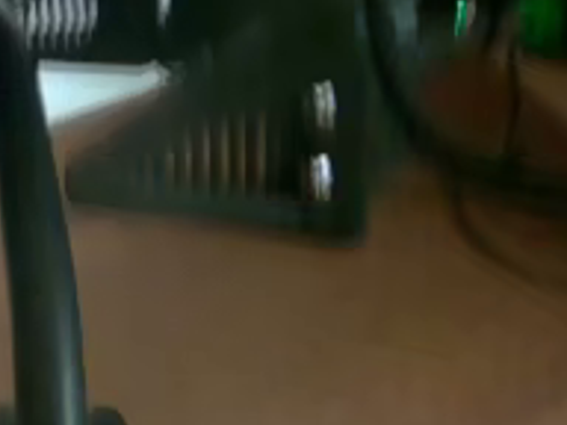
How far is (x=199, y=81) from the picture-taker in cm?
23.6

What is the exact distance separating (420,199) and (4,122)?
2.721 feet

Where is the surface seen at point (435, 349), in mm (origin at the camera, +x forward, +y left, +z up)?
(819, -114, -107)

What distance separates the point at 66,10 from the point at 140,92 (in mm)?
579

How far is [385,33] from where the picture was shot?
243 millimetres

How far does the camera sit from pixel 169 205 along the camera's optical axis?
244mm

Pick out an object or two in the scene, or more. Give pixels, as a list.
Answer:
- cable [19, 178]

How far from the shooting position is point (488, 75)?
107.9 centimetres

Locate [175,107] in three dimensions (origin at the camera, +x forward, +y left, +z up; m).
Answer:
(0.237, 0.027, 0.026)

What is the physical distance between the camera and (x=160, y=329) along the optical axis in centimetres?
75.6

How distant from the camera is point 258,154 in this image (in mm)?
251

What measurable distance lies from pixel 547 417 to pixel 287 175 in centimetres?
60.7

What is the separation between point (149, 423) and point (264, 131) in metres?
0.496

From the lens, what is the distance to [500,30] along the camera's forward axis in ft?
1.023

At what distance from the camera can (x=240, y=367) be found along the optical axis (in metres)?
0.756
